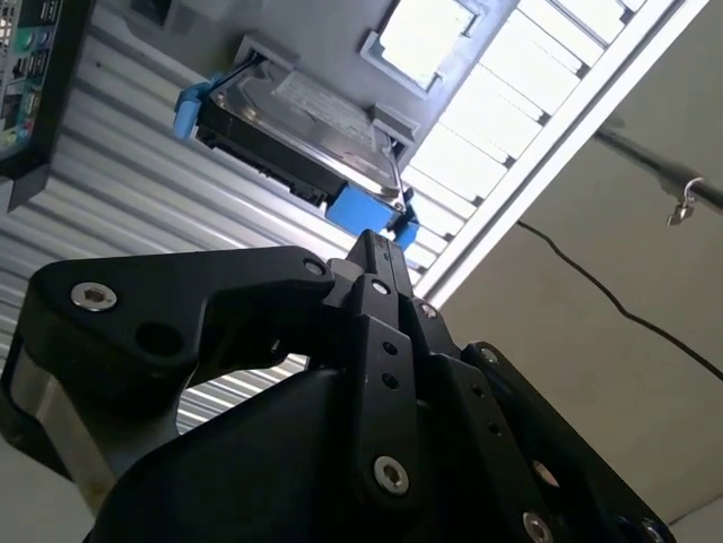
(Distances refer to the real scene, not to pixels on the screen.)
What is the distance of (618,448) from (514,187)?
195.9 centimetres

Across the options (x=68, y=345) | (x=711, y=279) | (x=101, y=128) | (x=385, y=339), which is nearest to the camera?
(x=68, y=345)

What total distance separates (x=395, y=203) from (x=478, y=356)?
4.43 inches

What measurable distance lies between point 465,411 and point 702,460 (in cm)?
253.5

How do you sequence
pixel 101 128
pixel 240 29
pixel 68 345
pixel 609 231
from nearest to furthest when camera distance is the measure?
pixel 68 345 < pixel 240 29 < pixel 101 128 < pixel 609 231

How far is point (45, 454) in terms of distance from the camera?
0.075m

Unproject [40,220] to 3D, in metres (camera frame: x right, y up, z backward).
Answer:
(-0.275, 0.043, -0.379)

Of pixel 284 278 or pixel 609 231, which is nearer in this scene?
pixel 284 278

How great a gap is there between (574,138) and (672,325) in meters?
1.473

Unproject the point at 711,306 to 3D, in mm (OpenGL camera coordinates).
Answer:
(1146, -115, -1445)

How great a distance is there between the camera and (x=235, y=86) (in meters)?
0.201

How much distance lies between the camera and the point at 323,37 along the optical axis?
30.0 cm

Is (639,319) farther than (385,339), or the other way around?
(639,319)

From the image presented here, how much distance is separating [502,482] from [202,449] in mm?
46

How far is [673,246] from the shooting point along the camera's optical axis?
1.310 metres

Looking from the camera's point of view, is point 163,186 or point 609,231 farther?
point 609,231

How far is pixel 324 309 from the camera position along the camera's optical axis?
110 millimetres

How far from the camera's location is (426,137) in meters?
0.344

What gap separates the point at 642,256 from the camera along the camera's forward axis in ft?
4.354

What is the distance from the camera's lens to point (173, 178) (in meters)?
0.360

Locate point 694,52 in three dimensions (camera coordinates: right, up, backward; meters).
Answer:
(0.741, 0.484, -0.983)

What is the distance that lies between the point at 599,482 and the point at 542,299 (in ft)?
4.728

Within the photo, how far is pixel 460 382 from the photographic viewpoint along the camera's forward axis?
9.1 centimetres
